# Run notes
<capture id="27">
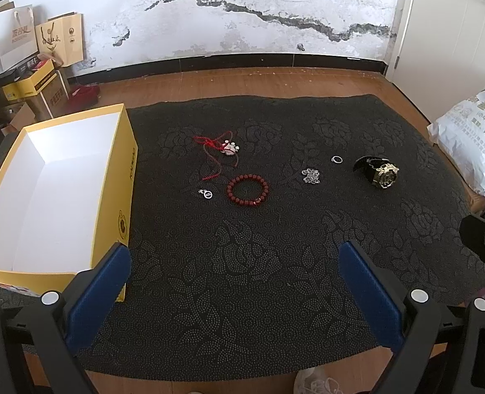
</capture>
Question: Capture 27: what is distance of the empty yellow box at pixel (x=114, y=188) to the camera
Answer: 316 mm

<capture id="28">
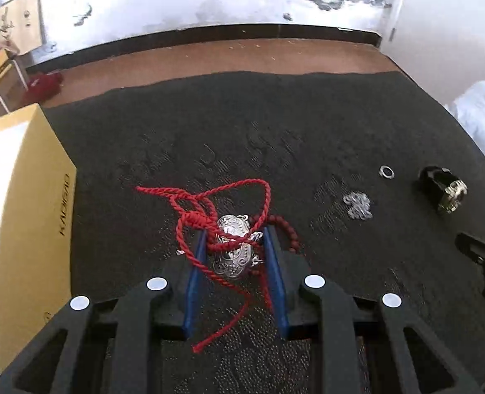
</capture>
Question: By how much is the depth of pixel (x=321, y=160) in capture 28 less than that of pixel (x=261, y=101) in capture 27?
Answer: 282 mm

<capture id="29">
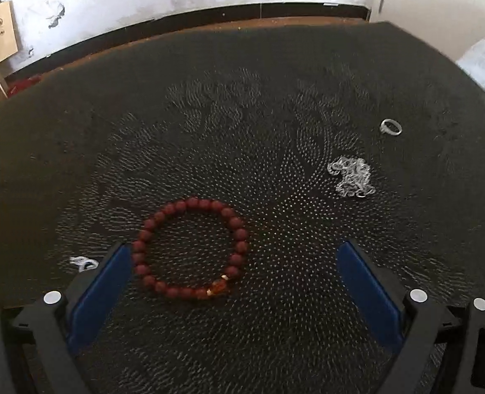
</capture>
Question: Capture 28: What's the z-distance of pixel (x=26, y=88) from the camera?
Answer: 946 mm

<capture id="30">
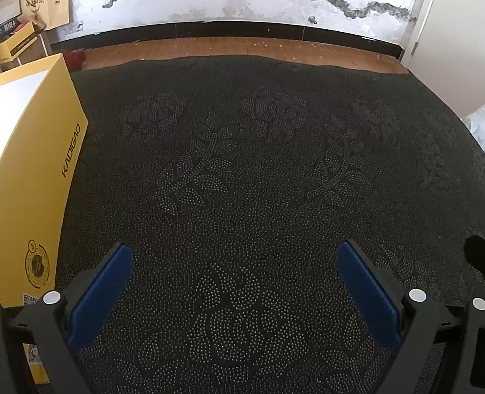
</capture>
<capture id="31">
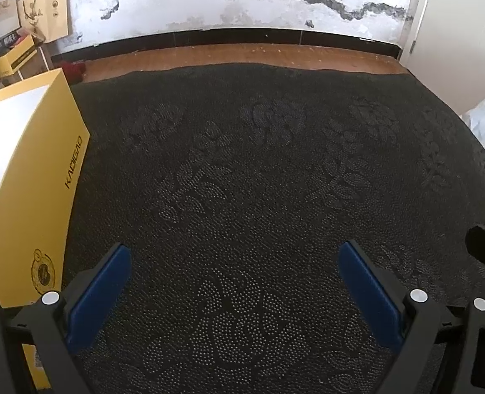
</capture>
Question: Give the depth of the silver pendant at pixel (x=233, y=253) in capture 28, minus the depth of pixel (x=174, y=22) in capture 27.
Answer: -1161 mm

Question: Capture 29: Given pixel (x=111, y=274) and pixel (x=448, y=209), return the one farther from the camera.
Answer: pixel (x=448, y=209)

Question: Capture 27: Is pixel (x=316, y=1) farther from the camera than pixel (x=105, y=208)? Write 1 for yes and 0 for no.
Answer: 1

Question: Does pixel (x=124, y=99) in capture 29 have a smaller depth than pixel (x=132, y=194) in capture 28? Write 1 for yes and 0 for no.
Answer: 1

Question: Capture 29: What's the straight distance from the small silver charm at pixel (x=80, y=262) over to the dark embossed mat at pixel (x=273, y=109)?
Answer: 184 mm

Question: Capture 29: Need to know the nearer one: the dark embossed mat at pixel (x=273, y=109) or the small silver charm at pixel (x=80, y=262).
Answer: the small silver charm

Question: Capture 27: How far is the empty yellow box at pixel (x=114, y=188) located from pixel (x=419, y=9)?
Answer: 1978 mm

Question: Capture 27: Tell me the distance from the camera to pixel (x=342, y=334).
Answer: 282 mm

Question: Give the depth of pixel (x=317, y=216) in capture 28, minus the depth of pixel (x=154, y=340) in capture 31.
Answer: 82 mm

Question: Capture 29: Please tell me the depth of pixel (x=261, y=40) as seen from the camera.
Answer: 265 mm

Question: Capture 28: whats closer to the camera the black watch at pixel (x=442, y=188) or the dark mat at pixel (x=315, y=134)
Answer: the black watch

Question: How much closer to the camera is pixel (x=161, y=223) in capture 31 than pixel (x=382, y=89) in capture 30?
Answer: 148 mm

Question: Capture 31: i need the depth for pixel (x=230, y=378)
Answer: 163 mm

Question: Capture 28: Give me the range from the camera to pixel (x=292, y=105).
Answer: 348 mm

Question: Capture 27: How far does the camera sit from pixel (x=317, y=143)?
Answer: 492 mm

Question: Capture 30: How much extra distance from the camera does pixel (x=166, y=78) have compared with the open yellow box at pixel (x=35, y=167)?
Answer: 177 mm

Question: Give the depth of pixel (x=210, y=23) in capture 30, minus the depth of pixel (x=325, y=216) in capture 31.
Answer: 988 mm

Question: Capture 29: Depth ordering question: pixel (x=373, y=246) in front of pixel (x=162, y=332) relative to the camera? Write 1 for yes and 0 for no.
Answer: 0

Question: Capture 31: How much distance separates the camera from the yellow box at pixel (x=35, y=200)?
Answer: 163 mm

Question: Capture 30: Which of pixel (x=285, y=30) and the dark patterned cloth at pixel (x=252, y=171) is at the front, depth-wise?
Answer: the dark patterned cloth at pixel (x=252, y=171)

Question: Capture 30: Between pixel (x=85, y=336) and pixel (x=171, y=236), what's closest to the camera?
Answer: pixel (x=85, y=336)

